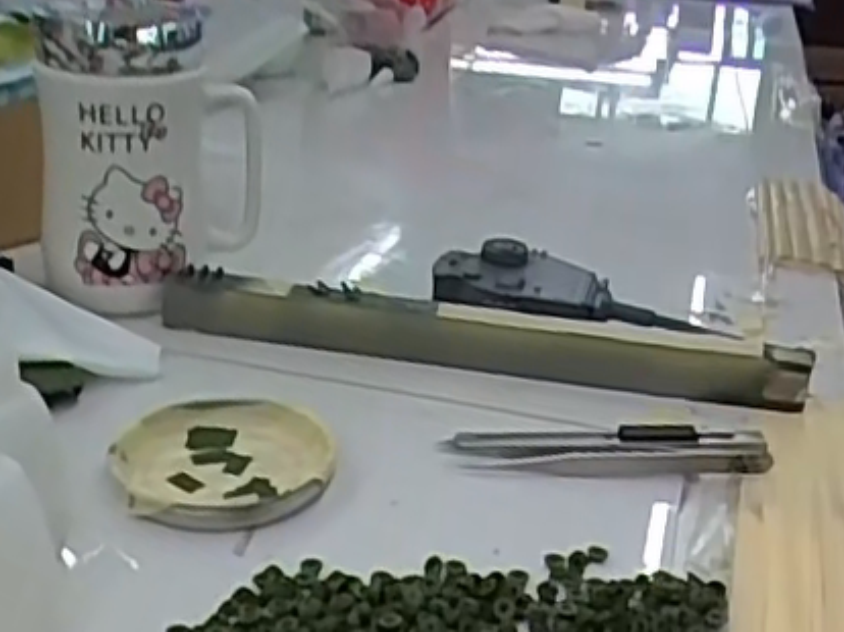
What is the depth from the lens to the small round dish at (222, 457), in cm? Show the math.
Edge pixels: (109, 464), (336, 464)
True span parallel to the image plane ≈ 8.5 cm
Span in the image = 336 − 109 = 227 px
Focal length ≈ 1180 px
Depth = focal length × true span / span in the image = 1180 × 8.5 / 227 = 44.2 cm
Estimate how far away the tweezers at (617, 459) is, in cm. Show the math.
Edge pixels: (460, 464), (774, 459)
True span parallel to the image plane ≈ 12.5 cm
Span in the image = √((774 − 460)² + (464 − 459)²) = 314 px
Depth = focal length × true span / span in the image = 1180 × 12.5 / 314 = 47.0 cm
